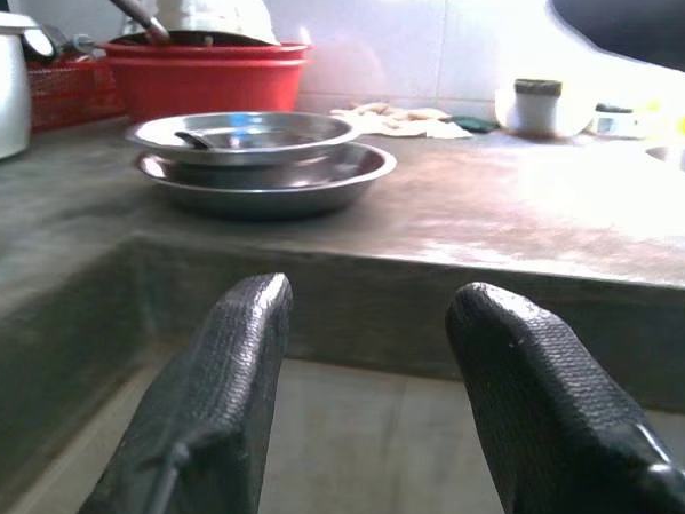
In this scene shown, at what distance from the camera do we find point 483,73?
0.739 meters

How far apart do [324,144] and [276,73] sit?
1.075 ft

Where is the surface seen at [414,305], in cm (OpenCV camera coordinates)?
(4.0, 2.7, 25.9)

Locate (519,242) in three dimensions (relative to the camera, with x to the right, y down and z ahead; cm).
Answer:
(10.8, -0.9, 28.2)

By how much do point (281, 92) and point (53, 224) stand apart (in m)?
0.378

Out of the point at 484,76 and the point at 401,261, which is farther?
the point at 484,76

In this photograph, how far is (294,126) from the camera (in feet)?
1.263

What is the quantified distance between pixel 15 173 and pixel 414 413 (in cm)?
39.2

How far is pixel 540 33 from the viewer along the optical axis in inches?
27.71

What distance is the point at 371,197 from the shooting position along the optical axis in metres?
0.359

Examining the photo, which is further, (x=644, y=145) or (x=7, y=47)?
(x=644, y=145)

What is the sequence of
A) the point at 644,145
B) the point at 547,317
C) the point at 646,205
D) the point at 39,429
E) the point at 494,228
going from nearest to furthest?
the point at 547,317
the point at 39,429
the point at 494,228
the point at 646,205
the point at 644,145

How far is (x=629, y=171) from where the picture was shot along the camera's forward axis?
47.6 centimetres

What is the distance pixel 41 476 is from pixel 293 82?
20.46 inches

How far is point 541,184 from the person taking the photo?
1.363 ft

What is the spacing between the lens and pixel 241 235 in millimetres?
278

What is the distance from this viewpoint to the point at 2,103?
16.10 inches

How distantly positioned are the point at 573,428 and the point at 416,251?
8.18 inches

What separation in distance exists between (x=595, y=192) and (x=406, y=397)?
244 mm

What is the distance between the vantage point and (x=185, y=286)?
0.925 feet

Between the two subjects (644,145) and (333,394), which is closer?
(333,394)

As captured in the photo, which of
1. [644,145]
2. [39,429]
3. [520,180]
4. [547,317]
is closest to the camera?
[547,317]

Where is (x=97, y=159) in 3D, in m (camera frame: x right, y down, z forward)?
(-0.244, -0.097, 0.455)
